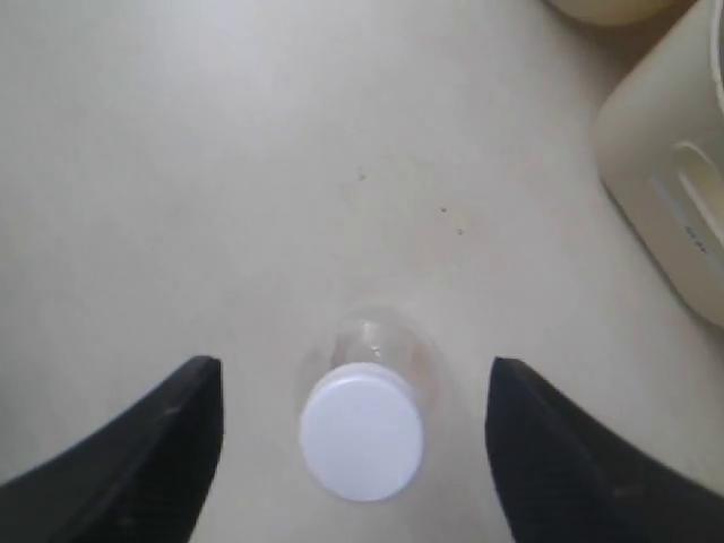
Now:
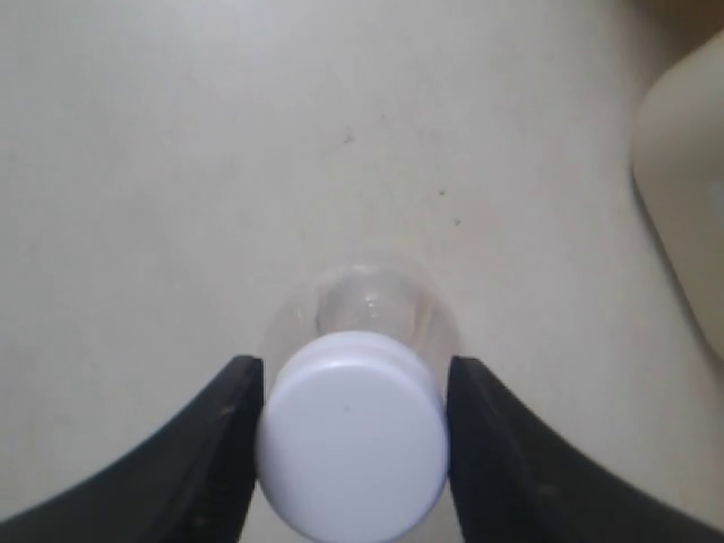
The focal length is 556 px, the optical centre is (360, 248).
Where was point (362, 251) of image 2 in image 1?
[384, 265]
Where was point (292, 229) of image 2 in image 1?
[325, 254]
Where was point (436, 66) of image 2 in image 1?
[425, 108]
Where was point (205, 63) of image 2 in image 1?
[241, 132]
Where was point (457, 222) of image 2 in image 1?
[459, 232]
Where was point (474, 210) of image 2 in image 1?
[472, 221]
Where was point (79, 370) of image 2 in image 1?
hidden
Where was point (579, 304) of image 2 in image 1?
[571, 288]
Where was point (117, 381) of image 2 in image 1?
hidden
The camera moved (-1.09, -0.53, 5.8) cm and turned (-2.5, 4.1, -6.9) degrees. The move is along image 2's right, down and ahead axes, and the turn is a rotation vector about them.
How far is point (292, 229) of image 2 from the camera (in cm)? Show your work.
Same point in image 1: (325, 254)
Lens distortion: small
With the camera's turn undone = (325, 254) rotated by (2.5, -4.1, 6.9) degrees = (286, 223)
Parallax in x = 286 - 292 = -6 px, too small to triangulate
Estimated depth ≈ 26.8 cm
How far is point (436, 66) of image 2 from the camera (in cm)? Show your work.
Same point in image 1: (425, 108)
Lens distortion: small
With the camera's turn undone = (425, 108) rotated by (2.5, -4.1, 6.9) degrees = (403, 90)
Parallax in x = 403 - 436 = -33 px
Pixels from centre = 403 - 360 = 43 px
Depth = (focal length · move right - pixels from centre · move ahead) / parallax = (556 · (-1.09) - 43 · 5.8) / (-33) = (-606.04 - 249.4) / (-33) = -855.44 / (-33) = 25.9 cm
